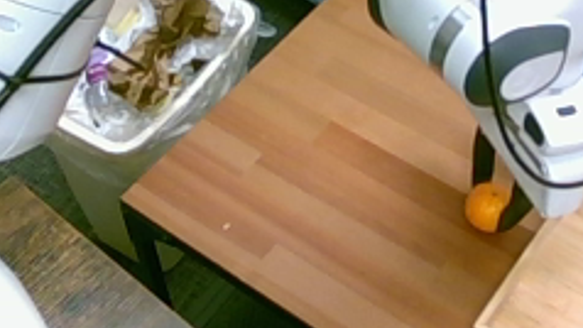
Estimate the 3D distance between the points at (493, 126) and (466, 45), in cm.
21.8
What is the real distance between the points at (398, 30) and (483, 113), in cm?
20.2
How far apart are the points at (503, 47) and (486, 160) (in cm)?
29.3
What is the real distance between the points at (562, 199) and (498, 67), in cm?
19.6
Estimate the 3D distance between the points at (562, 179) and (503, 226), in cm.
15.1
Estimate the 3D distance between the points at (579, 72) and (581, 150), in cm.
7.4
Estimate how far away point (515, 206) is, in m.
1.03
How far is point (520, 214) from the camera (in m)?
1.05
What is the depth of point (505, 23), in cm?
83.2
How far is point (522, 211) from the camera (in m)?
1.04
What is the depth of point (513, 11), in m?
0.84
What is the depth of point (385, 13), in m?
0.90
